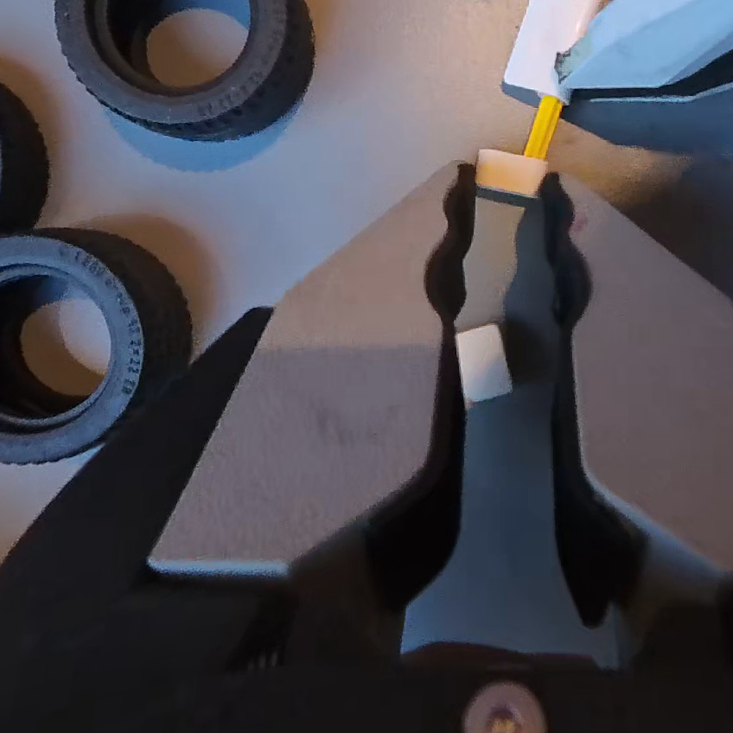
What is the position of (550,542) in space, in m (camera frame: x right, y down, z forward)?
(0.043, 0.038, 0.161)

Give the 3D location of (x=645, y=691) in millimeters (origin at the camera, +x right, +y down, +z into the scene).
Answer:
(21, 24, 54)

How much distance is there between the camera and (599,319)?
88 millimetres

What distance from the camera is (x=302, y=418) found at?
84mm

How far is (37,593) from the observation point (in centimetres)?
7.4

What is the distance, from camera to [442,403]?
0.08m

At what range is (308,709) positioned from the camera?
58 mm

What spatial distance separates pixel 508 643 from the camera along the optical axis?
166 millimetres

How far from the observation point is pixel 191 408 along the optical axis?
8.8cm

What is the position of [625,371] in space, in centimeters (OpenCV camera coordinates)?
(3.2, 0.0, 8.2)

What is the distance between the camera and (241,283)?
15.8 centimetres

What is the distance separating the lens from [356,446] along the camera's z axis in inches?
3.17
